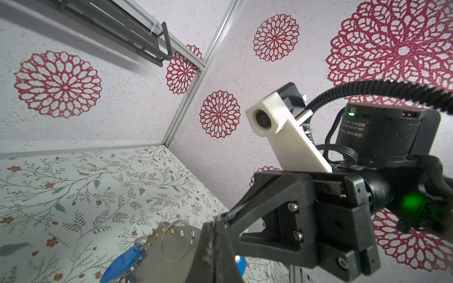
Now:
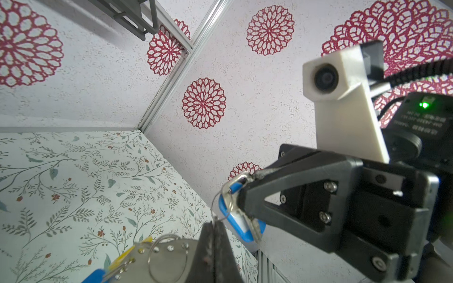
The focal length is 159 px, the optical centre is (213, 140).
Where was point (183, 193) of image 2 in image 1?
[206, 200]
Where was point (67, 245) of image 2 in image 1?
[108, 241]
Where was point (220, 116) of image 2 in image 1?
[236, 124]
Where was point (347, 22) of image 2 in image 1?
[354, 14]
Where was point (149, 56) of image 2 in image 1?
[168, 79]
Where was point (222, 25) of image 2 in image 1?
[230, 42]
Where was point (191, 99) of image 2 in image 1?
[207, 111]
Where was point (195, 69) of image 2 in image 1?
[209, 84]
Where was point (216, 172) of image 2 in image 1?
[236, 179]
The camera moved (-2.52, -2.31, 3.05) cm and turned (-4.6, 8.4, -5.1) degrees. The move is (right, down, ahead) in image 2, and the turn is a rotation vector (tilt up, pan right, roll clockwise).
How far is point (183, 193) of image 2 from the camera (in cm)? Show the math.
Same point in image 1: (206, 200)
Lens distortion: small
Corrected for the turn = (206, 200) rotated by (4.6, -8.4, 5.1) degrees = (178, 185)
Disparity in y = 185 - 193 = -8 px, too small to triangulate
Depth ~ 60.2 cm
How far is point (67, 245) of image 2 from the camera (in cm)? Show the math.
Same point in image 1: (108, 241)
Lens distortion: small, but non-square pixels can throw off triangulation
Depth ~ 28.2 cm
